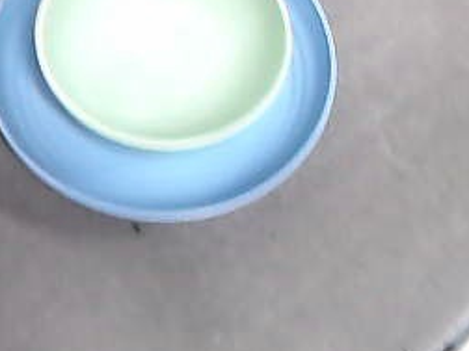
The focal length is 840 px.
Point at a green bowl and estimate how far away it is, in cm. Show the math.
Pixel: (162, 23)
Opposite edges: (36, 39), (291, 39)
Span in the image = 291 - 36 = 255 px
Physical span: about 14.7 cm
Depth = focal length * physical span / span in the image = 840 * 14.7 / 255 = 48.4 cm
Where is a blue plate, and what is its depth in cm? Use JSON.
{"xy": [120, 181], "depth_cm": 46.0}
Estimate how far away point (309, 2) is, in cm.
53.1
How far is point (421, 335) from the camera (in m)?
0.448
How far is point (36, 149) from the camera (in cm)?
45.8
